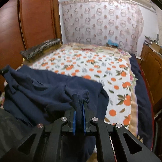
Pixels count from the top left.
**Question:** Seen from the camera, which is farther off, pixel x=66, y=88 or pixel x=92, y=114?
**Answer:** Pixel x=66, y=88.

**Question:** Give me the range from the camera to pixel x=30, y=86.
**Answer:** ~171 mm.

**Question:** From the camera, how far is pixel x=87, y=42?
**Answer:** ~2061 mm.

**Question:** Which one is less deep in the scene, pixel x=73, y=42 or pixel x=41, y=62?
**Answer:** Pixel x=41, y=62.

